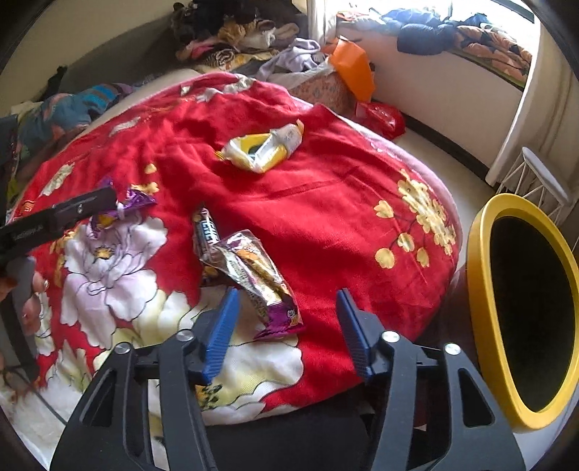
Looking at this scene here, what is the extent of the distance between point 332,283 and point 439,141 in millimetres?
1472

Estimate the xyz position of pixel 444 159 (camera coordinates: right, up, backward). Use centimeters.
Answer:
(93.4, 46.6, -102.7)

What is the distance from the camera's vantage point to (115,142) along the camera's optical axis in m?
0.307

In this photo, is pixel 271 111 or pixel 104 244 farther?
pixel 271 111

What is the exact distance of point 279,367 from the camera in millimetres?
114

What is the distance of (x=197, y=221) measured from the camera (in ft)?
0.547

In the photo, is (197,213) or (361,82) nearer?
(197,213)

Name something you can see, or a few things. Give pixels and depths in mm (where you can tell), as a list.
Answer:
- yellow-rimmed bin [481, 290]
- purple foil wrapper [126, 207]: 174 mm
- yellow-and-white wrapper [262, 150]: 208 mm
- dark candy-bar wrapper [208, 236]: 158 mm
- bedspread [325, 203]: 180 mm

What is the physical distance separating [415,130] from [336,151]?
4.632 ft

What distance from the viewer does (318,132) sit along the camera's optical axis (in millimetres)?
250

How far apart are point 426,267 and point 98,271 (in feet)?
0.954

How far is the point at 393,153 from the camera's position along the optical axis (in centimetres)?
24.5

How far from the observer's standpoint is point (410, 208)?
6.71 inches

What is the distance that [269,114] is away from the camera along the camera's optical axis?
0.849 ft

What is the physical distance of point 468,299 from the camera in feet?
0.418

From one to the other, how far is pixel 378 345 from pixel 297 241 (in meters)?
0.094

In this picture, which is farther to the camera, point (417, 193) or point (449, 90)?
point (449, 90)

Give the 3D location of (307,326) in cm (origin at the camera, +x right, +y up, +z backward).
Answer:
(1.2, -5.6, -13.2)
